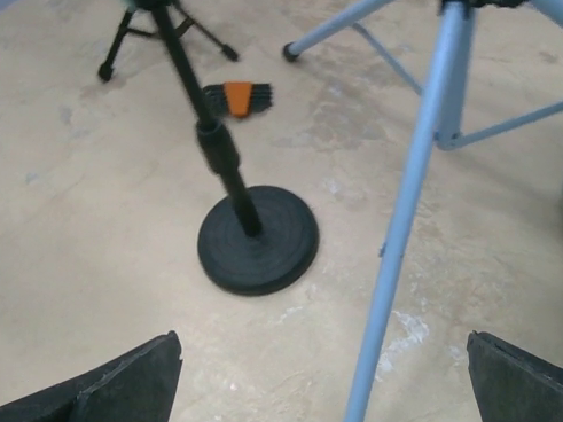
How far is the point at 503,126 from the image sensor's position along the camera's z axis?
383 mm

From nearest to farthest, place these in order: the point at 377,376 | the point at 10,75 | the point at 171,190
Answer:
the point at 377,376, the point at 171,190, the point at 10,75

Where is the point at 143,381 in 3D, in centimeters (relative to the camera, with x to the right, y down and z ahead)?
(-3.2, 4.0, 11.8)

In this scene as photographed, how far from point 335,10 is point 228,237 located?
0.358m

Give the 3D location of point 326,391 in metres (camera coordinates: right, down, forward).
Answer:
(0.034, 0.136, 0.369)

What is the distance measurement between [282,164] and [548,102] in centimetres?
28.0

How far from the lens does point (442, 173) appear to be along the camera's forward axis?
46.1cm

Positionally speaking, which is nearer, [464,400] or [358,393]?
[358,393]

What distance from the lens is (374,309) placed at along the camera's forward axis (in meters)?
0.308

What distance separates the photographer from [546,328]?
0.360 metres

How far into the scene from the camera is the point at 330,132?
518 millimetres

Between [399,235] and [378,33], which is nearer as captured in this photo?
[399,235]

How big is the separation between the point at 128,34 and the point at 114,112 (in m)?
0.147

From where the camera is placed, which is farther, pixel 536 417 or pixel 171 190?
pixel 171 190

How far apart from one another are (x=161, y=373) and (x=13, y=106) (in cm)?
61.3

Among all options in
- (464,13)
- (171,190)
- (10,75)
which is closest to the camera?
(464,13)

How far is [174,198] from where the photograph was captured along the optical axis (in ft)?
1.663

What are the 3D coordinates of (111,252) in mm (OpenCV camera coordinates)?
(-158, 40, 484)

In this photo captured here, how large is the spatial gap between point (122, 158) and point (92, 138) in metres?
0.056

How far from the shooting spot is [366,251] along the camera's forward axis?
43.0 cm

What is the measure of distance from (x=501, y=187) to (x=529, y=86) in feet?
0.462

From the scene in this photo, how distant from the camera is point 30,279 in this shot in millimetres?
485

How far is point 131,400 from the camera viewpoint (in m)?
0.110
